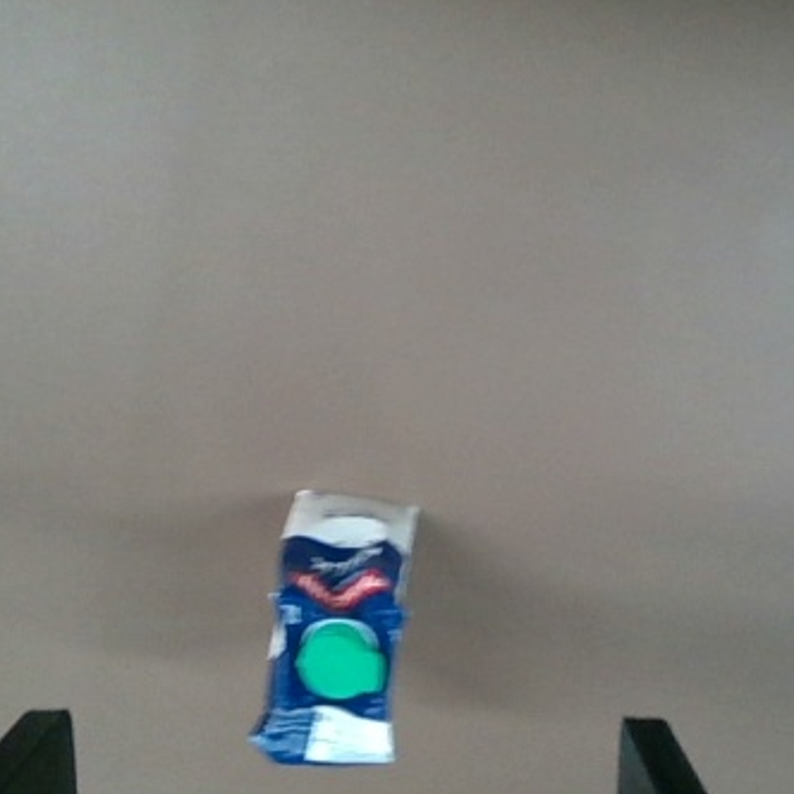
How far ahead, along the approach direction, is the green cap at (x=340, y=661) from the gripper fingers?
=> approx. 22.9 cm
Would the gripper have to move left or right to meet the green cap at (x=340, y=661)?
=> left
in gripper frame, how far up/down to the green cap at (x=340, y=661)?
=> 7.9 cm down
